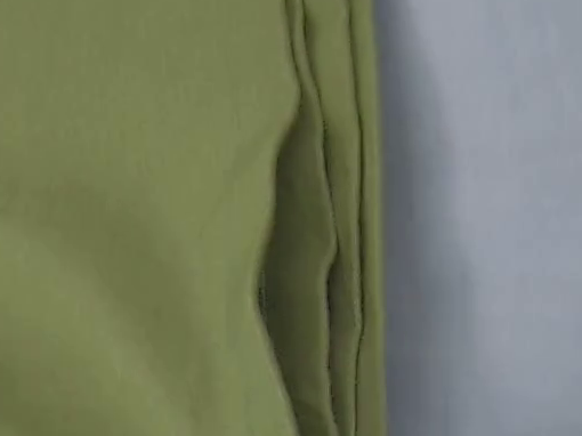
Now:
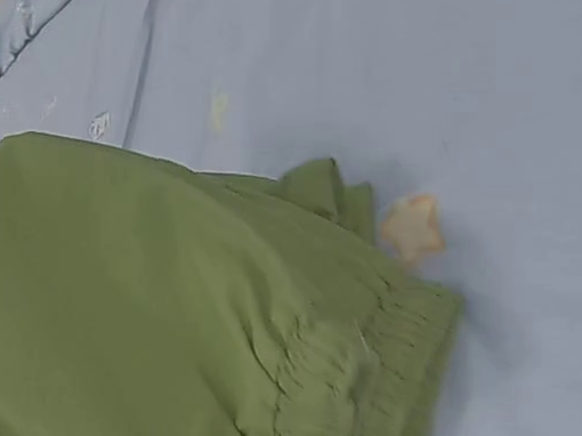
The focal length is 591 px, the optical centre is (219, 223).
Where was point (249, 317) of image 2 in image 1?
moved
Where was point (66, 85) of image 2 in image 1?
out of view
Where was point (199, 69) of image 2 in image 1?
out of view
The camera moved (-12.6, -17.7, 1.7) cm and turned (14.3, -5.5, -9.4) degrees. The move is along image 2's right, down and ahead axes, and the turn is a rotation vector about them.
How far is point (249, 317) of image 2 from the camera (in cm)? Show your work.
Same point in image 1: it moved, so can't triangulate
Estimated depth ≈ 24.5 cm
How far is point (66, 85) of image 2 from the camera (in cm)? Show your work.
Same point in image 1: out of view, so can't triangulate
Estimated depth ≈ 79.8 cm
